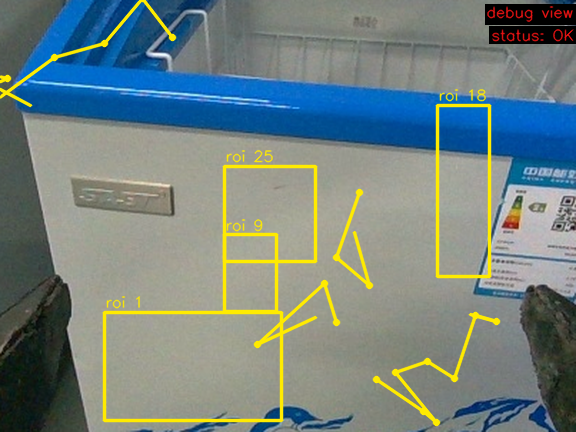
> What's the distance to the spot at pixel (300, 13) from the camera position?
about 81.1 cm
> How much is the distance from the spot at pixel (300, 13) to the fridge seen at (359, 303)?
about 53.6 cm
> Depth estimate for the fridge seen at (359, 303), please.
about 41.1 cm
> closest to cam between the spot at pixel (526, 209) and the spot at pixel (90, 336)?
the spot at pixel (526, 209)
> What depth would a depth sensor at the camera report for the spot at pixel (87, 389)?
about 50.4 cm
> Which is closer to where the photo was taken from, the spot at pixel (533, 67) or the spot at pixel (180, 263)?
the spot at pixel (180, 263)
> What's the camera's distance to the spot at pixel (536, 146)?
about 33.0 cm
